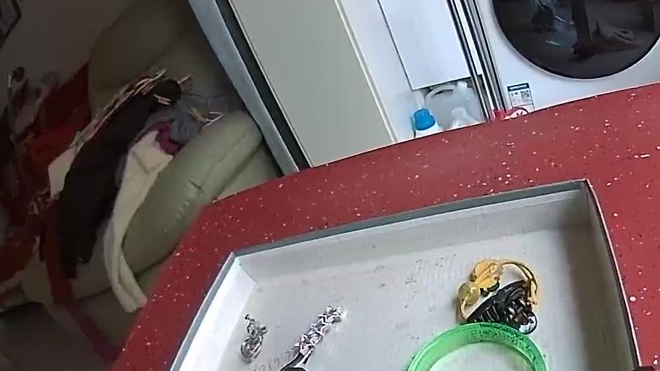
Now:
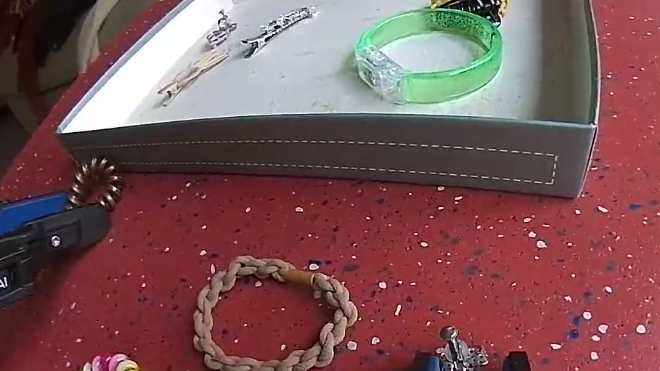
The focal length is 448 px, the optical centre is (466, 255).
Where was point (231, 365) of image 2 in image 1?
out of view
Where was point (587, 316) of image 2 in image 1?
out of view
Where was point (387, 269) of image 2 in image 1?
out of view
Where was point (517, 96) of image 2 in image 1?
out of view
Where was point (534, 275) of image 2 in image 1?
out of view
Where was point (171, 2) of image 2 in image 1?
[189, 260]
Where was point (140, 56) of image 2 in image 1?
out of view
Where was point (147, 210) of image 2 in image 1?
out of view
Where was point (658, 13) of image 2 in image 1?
out of view
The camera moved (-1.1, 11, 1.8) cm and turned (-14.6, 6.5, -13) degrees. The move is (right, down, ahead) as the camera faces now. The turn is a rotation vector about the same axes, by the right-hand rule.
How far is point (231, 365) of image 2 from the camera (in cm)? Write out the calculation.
Same point in image 1: out of view, so can't triangulate
Depth by eye ≈ 12.9 cm
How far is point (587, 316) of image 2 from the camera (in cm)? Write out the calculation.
Same point in image 1: out of view, so can't triangulate
Depth by eye ≈ 14.0 cm
